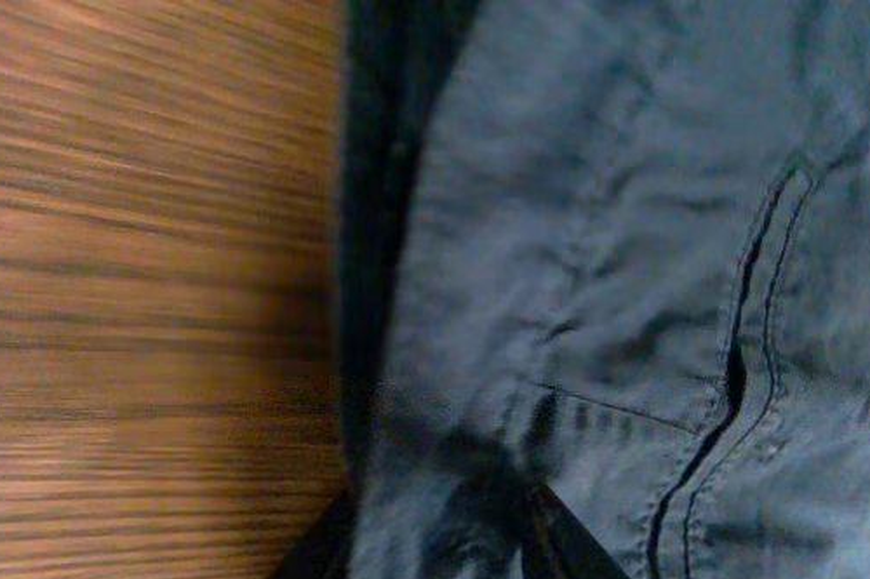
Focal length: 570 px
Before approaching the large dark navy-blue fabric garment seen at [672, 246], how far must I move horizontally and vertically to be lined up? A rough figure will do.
5 cm to the right, then 3 cm up
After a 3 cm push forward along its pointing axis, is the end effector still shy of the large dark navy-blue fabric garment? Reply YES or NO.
YES
